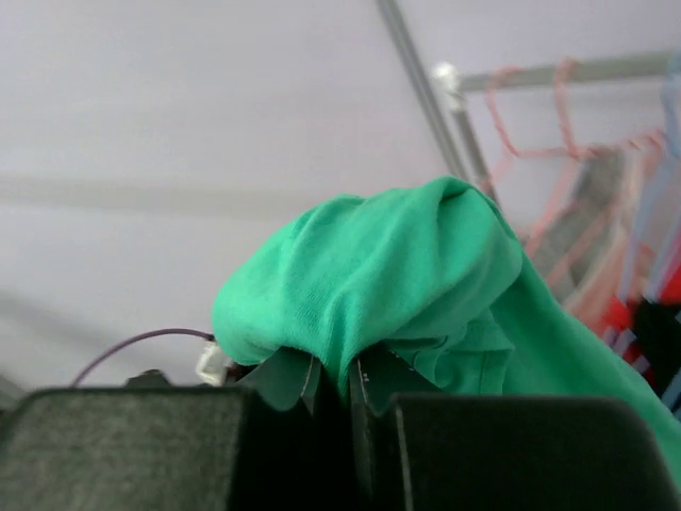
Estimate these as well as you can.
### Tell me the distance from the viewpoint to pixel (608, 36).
565 millimeters

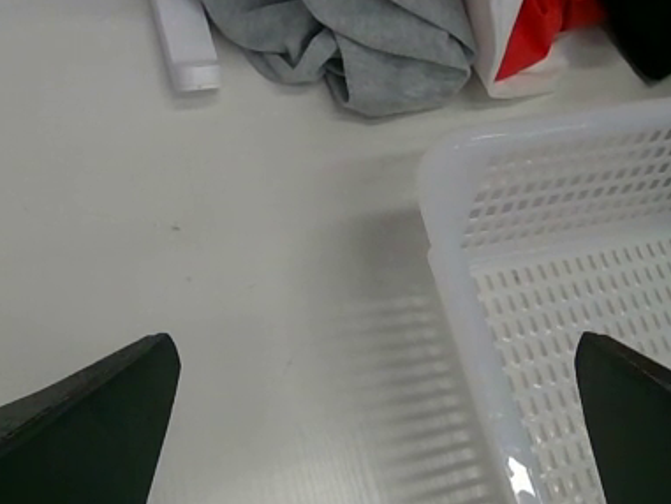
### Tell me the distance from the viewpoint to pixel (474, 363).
292 millimeters

